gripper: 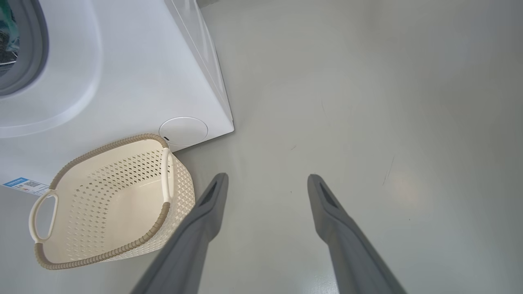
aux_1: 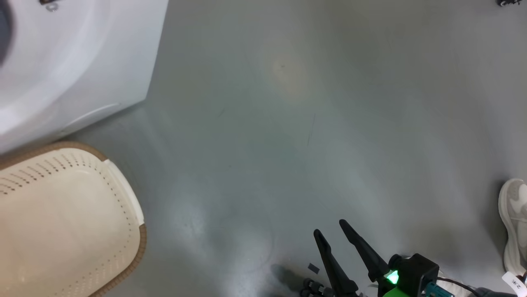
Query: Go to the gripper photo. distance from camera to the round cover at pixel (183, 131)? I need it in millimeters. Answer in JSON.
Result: {"value_mm": 456}
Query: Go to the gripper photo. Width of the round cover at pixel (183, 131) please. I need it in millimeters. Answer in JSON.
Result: {"value_mm": 105}
